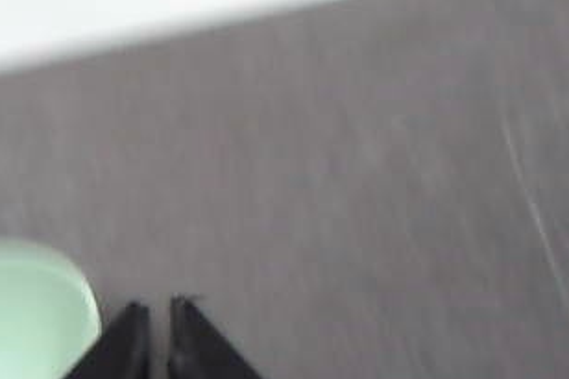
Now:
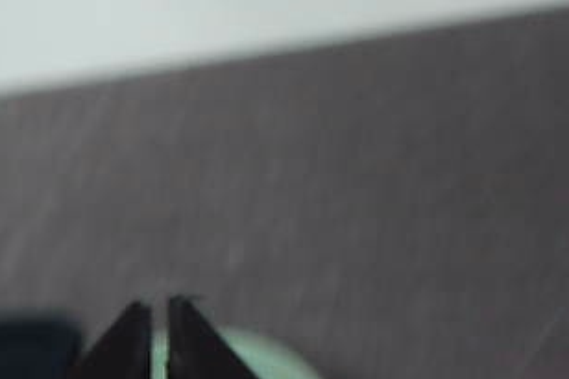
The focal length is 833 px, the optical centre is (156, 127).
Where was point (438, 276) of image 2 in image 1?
[209, 209]
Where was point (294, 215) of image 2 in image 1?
[77, 181]
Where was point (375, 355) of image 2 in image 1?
[149, 278]
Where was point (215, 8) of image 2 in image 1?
[3, 19]
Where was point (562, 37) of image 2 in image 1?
[319, 26]
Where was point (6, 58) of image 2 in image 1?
out of view
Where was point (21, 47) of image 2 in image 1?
out of view
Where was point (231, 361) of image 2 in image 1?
on the gripper
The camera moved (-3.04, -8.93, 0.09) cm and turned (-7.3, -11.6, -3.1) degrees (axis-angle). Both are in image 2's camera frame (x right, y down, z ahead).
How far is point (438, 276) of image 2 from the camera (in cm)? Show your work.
Match in image 1: (209, 209)
Lens distortion: small
Without the rotation = (209, 209) rotated by (7.3, 11.6, 3.1) degrees = (381, 111)
Shift in y = 111 - 276 = -165 px
Pixels from centre = 111 - 127 = -16 px
Depth = (focal length * move down - pixels from centre * move ahead) / shift = (833 * (-8.93) - (-16) * 0.09) / (-165) = (-7438.69 - (-1.44)) / (-165) = -7437.25 / (-165) = 45.1 cm
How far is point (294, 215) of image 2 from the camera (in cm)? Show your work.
Match in image 1: (77, 181)
Lens distortion: small
Without the rotation = (77, 181) rotated by (7.3, 11.6, 3.1) degrees = (246, 75)
Shift in y = 75 - 215 = -140 px
Pixels from centre = 75 - 127 = -52 px
Depth = (focal length * move down - pixels from centre * move ahead) / shift = (833 * (-8.93) - (-52) * 0.09) / (-140) = (-7438.69 - (-4.68)) / (-140) = -7434.01 / (-140) = 53.1 cm
